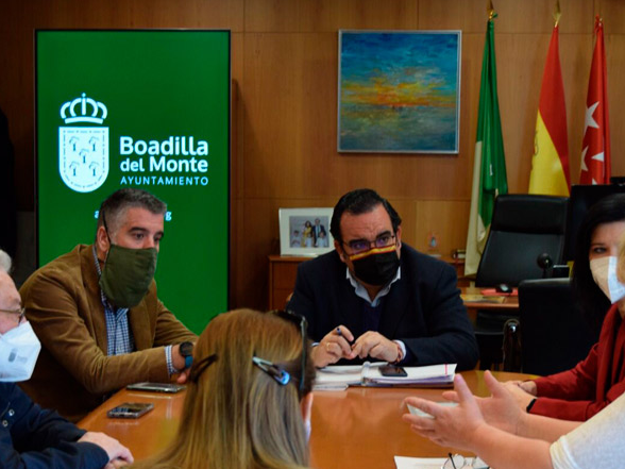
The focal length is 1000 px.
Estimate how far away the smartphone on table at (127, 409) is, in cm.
272.5
